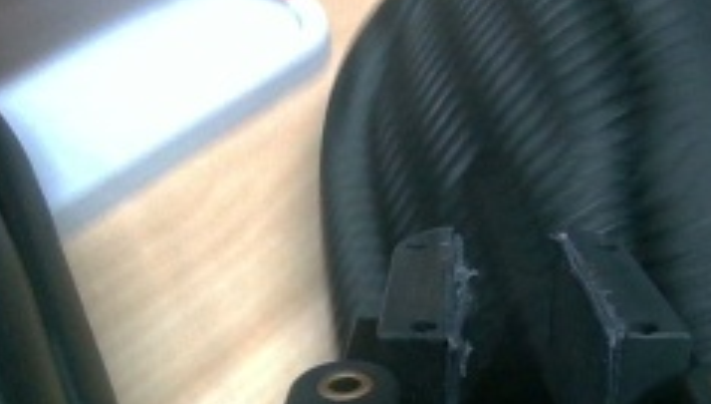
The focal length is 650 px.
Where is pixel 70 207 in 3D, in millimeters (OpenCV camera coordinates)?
(-85, 2, 209)

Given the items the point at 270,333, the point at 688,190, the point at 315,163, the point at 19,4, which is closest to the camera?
the point at 688,190

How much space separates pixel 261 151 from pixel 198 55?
0.045m

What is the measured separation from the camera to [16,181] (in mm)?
183

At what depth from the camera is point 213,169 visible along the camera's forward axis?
0.744 feet

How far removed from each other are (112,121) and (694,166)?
182 millimetres

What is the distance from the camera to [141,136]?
8.82 inches

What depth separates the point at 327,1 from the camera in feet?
0.932

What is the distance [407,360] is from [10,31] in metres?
0.240

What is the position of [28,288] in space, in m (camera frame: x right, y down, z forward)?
(-0.067, 0.018, 0.141)

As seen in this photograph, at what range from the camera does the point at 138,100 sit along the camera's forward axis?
0.235 metres

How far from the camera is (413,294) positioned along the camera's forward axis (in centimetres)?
8.8

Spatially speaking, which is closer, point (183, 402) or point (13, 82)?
point (183, 402)

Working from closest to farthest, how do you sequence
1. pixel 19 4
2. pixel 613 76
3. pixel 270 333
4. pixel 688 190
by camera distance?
pixel 688 190 → pixel 613 76 → pixel 270 333 → pixel 19 4

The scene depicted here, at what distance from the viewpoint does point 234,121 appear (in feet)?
0.777

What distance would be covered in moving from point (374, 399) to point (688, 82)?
11.5cm

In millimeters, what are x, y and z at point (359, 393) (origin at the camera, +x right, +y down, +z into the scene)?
(1, 21, 71)

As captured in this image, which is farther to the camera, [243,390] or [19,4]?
[19,4]

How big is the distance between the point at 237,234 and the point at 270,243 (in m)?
0.011

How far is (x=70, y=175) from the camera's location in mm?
215

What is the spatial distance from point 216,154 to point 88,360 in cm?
9.6

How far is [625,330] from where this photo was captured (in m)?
0.072

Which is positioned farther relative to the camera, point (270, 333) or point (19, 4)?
point (19, 4)
